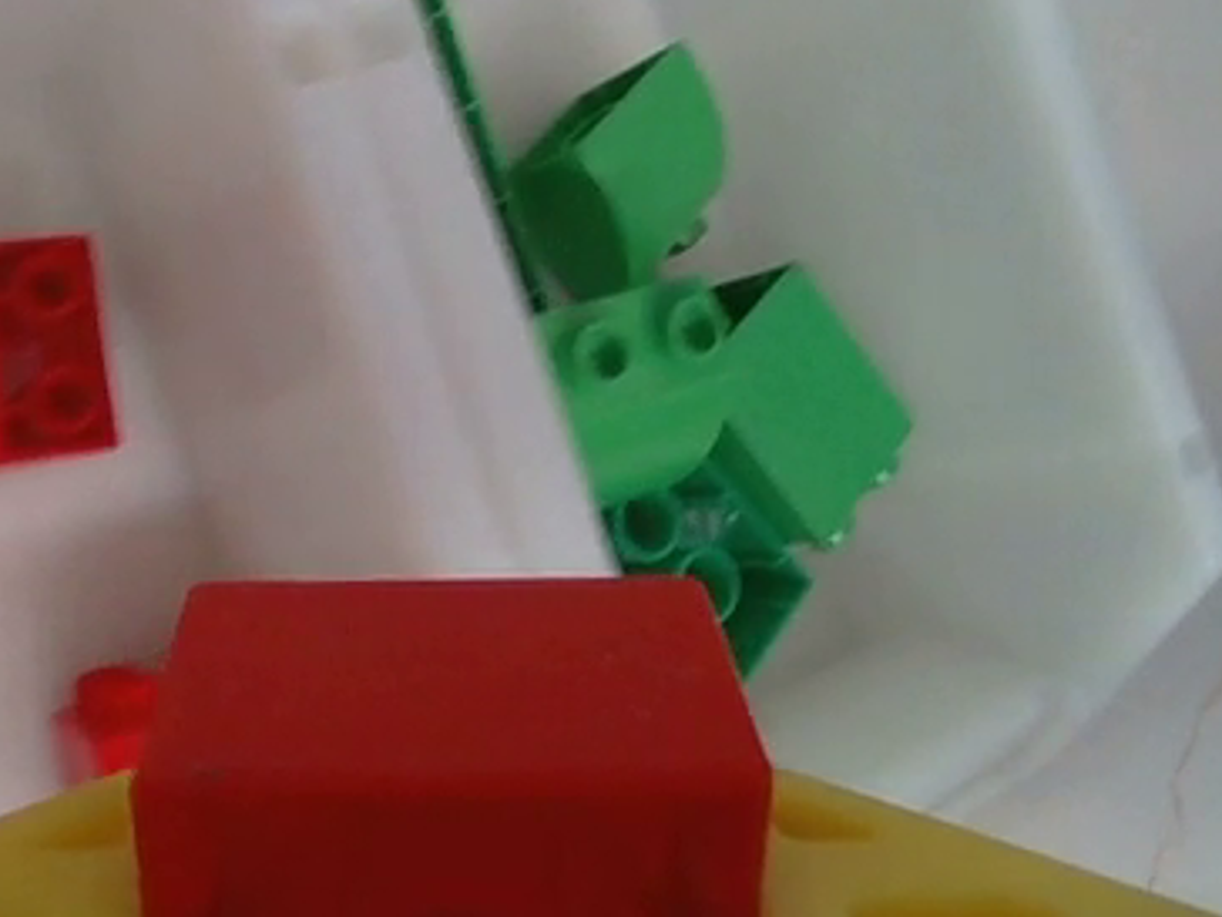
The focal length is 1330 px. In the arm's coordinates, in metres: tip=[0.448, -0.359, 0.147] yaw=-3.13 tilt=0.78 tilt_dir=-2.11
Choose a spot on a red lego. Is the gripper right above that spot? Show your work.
Red lego: at (451, 848)
Going straight down, the gripper lands at: (450, 829)
Error right in the picture ≈ -0.013 m
Error up in the picture ≈ 0.003 m
Picture right, in the arm's axes = (cos(yaw), sin(yaw)) = (cos(-3.13), sin(-3.13)) = (-1.000, -0.012)
Picture up, in the arm's axes = (-sin(yaw), cos(yaw)) = (0.012, -1.000)
Move = error right · picture right + error up · picture up = -0.013 · (-1.000, -0.012) + 0.003 · (0.012, -1.000) = (0.013, -0.003) m
New position = tip + move = (0.448, -0.359) + (0.013, -0.003) = (0.461, -0.362) m
Distance to move = √(0.013² + (-0.003)²) = 0.013 m
Lined up (within 0.02 m)? 0.013 < 0.02, so yes
